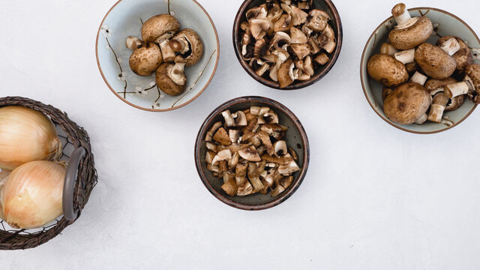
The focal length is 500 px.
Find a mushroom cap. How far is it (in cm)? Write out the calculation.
Pixel: (407, 103)
Edges: (386, 115), (427, 92)
Apparent size = √((427 - 386)² + (115 - 92)²) = 47 px
Physical size ≈ 4.5 cm
Distance from the camera = focal length · physical size / apparent size = 500 · 4.5 / 47 = 47.9 cm
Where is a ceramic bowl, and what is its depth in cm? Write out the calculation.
Pixel: (291, 140)
Edges: (208, 190), (297, 119)
Apparent size = √((297 - 208)² + (190 - 119)²) = 114 px
Physical size ≈ 11.4 cm
Distance from the camera = focal length · physical size / apparent size = 500 · 11.4 / 114 = 50.0 cm
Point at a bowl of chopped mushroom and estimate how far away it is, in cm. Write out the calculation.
Pixel: (252, 154)
Edges: (196, 139), (307, 167)
Apparent size = √((307 - 196)² + (167 - 139)²) = 114 px
Physical size ≈ 11.8 cm
Distance from the camera = focal length · physical size / apparent size = 500 · 11.8 / 114 = 51.8 cm
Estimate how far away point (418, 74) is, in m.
0.498
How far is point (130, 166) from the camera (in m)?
0.556
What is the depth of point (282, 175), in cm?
52.4
